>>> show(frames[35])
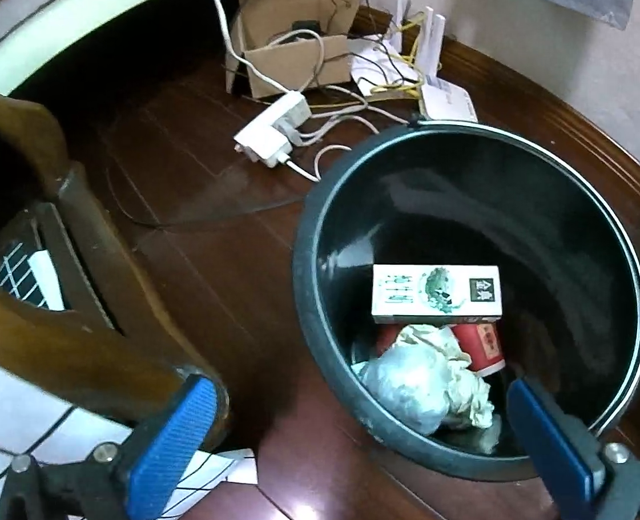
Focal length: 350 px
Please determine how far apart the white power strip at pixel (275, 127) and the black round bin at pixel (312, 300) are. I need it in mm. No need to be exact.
425 millimeters.
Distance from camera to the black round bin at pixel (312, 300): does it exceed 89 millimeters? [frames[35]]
Yes.
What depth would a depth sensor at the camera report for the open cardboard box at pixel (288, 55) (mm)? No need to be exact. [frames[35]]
568 millimeters.
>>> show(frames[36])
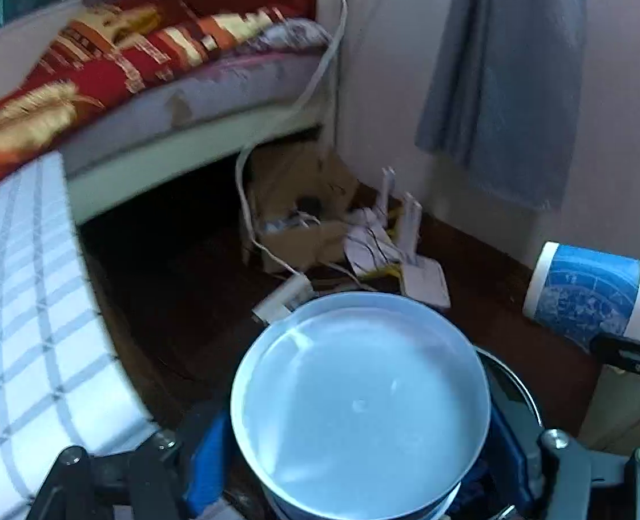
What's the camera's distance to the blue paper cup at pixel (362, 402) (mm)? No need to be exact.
90 millimeters.
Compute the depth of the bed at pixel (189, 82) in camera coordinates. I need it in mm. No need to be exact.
609 millimeters.
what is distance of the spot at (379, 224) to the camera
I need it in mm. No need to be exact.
940 millimeters.
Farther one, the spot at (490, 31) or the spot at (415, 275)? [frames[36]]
The spot at (415, 275).
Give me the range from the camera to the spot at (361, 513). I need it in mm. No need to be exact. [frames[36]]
67 millimeters.
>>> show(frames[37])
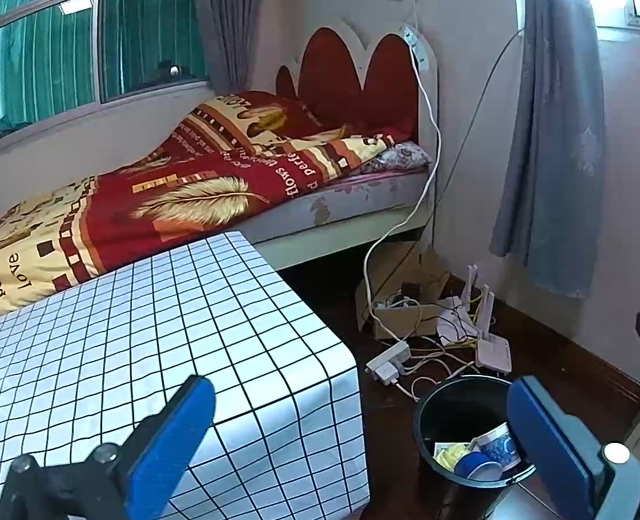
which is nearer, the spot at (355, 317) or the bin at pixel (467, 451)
The bin at pixel (467, 451).
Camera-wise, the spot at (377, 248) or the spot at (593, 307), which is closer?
The spot at (593, 307).
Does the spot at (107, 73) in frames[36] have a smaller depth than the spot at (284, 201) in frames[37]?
Yes.
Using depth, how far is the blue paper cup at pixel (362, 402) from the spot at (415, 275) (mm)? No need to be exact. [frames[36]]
697 millimeters.
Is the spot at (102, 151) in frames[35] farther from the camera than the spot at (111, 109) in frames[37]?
No.
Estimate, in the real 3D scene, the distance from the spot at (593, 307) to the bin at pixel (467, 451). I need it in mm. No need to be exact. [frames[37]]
571 millimeters.
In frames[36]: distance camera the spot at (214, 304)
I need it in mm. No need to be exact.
770 millimeters.
